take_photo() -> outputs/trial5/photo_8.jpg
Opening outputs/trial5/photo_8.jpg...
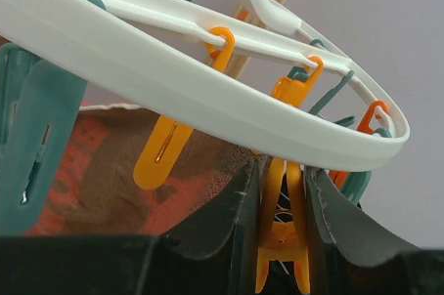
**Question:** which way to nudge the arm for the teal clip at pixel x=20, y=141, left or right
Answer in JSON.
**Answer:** {"answer": "left"}

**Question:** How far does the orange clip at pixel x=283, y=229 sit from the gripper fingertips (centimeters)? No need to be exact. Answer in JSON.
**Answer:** {"answer_cm": 3}

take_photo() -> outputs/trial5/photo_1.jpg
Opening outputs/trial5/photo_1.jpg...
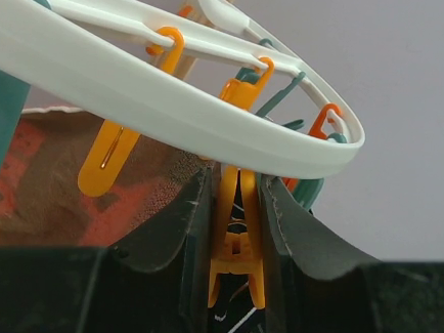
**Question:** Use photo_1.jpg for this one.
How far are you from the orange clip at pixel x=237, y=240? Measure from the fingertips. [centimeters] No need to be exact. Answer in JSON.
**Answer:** {"answer_cm": 3}

